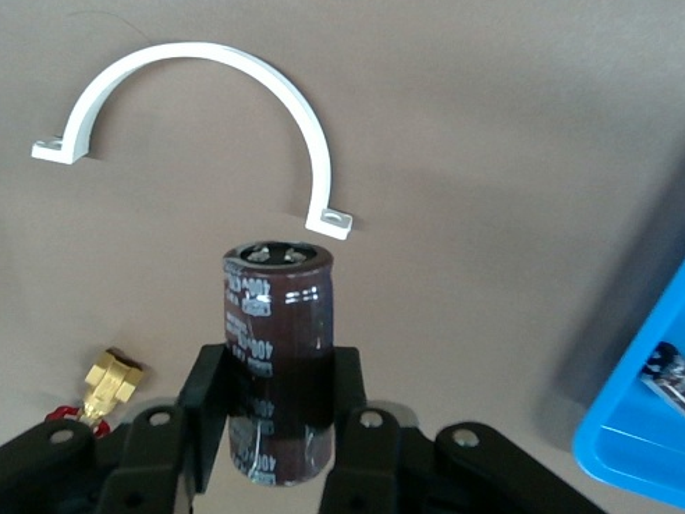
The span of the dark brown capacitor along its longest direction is 64 mm.
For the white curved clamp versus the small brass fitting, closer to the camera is the white curved clamp.
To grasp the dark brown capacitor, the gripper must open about 25 mm.
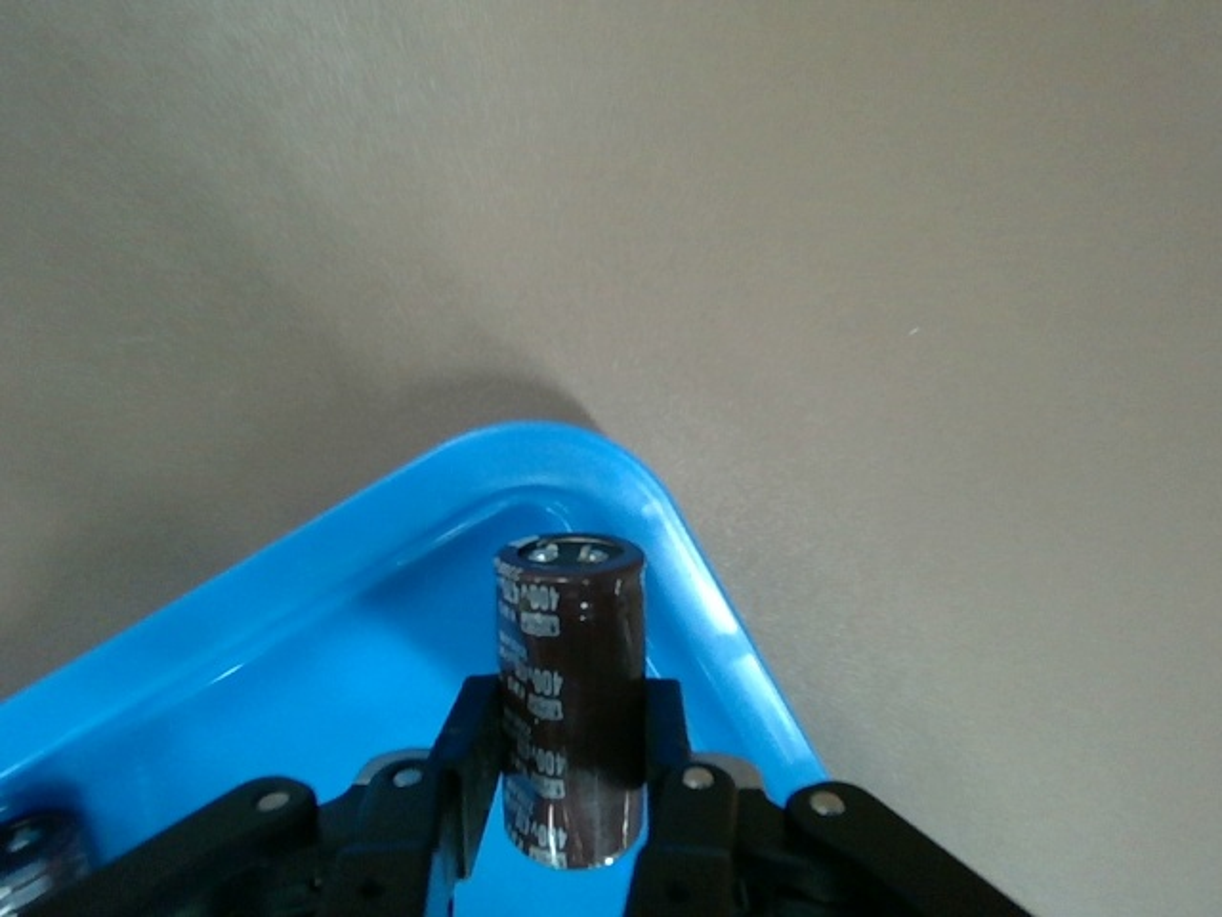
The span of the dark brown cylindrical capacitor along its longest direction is 62 mm.
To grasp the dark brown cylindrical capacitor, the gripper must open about 26 mm.
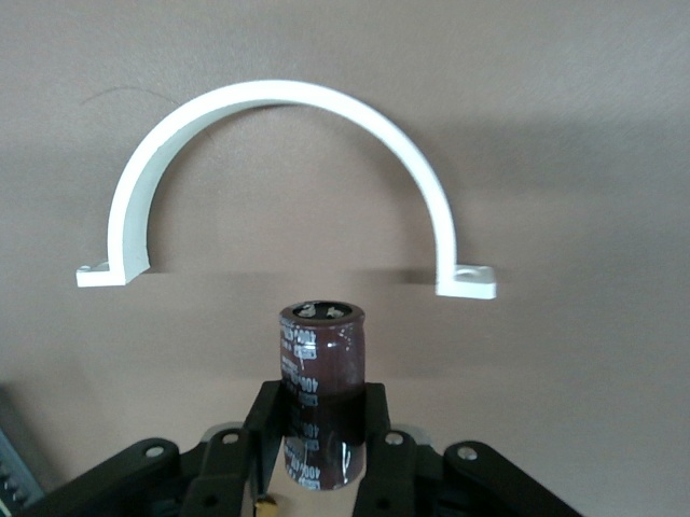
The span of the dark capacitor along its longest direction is 65 mm.
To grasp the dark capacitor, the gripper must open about 25 mm.
